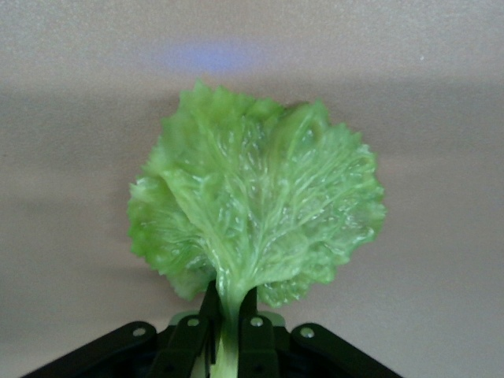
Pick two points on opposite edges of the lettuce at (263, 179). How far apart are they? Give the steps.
Real size ≈ 10.0 cm
Opposite edges: (166, 275), (328, 116)
Size in pixels = √((328 − 166)² + (275 − 116)²) = 227 px
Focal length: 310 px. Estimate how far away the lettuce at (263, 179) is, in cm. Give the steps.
Depth = focal length × real size / size in pixels = 310 × 10.0 / 227 = 13.7 cm
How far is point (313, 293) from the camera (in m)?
0.17
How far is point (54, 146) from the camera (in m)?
0.13
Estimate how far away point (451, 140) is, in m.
0.14
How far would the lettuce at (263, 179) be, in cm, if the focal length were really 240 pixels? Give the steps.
Depth = focal length × real size / size in pixels = 240 × 10.0 / 227 = 10.6 cm
